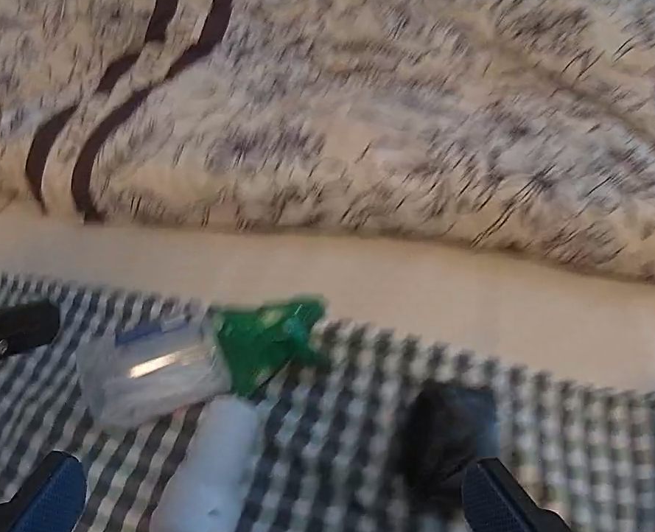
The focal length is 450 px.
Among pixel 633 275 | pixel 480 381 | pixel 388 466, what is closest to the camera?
pixel 388 466

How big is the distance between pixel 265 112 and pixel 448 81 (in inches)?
8.76

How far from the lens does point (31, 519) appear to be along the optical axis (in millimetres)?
66

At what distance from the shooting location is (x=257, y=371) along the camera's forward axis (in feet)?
0.89

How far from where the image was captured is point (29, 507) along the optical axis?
67mm

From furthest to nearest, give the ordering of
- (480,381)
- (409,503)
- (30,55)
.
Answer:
(30,55) → (480,381) → (409,503)

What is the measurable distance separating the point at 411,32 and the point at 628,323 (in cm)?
45.4

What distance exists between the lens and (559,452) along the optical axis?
0.23 metres

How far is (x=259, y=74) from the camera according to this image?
58.1cm

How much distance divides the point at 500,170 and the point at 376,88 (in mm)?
198

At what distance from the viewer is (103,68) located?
56.7 centimetres

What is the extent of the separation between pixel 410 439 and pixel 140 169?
35.6 cm

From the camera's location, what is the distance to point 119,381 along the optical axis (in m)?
0.24

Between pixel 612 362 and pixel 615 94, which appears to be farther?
pixel 615 94

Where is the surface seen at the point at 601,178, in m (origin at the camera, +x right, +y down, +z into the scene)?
(0.245, -0.085, 0.349)

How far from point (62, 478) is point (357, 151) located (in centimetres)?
34.4

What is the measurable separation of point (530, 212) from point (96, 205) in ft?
1.41

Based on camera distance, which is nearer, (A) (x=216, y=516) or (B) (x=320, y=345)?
(A) (x=216, y=516)

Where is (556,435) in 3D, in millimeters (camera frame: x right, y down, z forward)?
(143, 97, 240)

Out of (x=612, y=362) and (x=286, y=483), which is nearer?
(x=286, y=483)

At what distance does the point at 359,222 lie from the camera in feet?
1.28

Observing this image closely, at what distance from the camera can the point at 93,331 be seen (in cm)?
32.8

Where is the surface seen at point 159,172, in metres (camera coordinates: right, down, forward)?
(-0.160, -0.095, 0.416)
